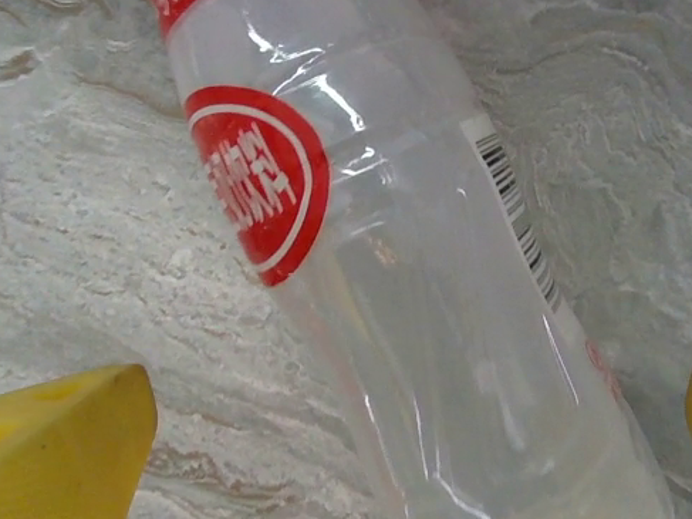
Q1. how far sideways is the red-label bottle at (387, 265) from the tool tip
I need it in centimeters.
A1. 0.6 centimetres left

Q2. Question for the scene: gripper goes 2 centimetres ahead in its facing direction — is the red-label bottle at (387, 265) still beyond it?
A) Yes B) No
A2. B

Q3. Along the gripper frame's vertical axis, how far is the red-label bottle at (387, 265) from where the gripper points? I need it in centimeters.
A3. 1.9 centimetres up

